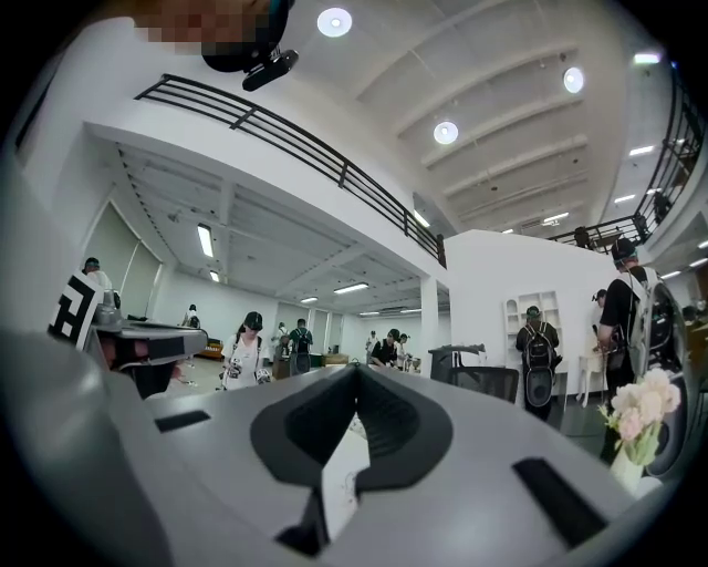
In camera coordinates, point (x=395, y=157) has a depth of 11.7 ft.
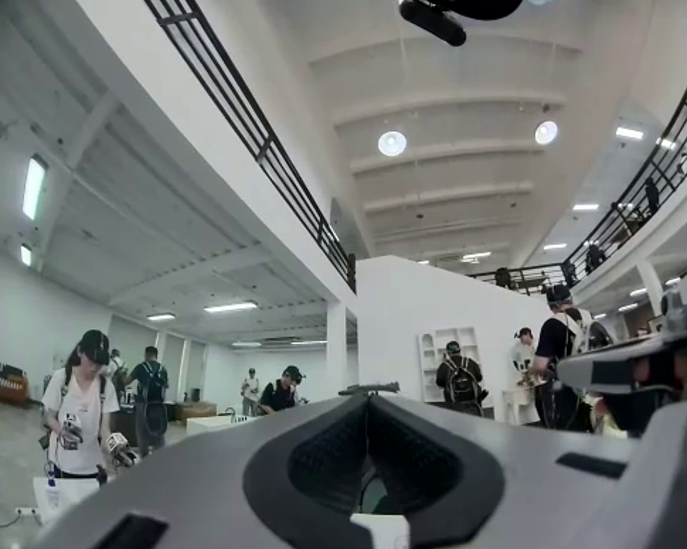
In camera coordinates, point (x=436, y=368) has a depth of 10.7 ft.
